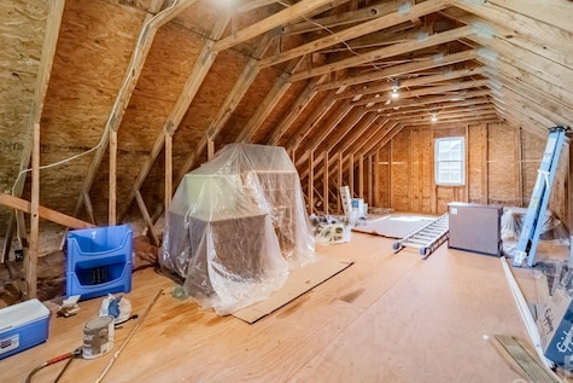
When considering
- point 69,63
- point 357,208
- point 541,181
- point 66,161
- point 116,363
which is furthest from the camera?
point 357,208

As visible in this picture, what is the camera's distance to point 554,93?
95.5 inches

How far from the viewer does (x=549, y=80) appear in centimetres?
221

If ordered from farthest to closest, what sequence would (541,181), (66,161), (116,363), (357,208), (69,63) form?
1. (357,208)
2. (541,181)
3. (66,161)
4. (69,63)
5. (116,363)

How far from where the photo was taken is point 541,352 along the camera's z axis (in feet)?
6.26

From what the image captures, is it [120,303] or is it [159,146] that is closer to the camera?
[120,303]

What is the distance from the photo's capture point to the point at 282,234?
12.6 feet

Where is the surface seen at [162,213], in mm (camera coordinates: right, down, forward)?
(-1896, 300, 4547)

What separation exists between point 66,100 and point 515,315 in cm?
439

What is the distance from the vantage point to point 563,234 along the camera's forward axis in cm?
450

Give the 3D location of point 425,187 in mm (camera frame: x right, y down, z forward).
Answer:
(3842, -142, 7536)

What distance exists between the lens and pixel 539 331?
6.95ft

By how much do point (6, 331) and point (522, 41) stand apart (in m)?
4.05

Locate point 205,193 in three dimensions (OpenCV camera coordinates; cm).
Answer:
(-83, 0, 303)

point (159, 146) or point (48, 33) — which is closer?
point (48, 33)

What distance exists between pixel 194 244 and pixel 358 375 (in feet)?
6.32

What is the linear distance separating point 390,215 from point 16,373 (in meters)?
6.96

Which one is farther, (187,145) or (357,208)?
(357,208)

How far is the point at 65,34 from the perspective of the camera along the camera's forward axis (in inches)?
87.3

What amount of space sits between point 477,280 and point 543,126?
3.02 metres

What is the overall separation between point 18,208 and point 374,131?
648cm

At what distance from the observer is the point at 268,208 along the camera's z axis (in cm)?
329

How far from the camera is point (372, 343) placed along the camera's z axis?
2108mm
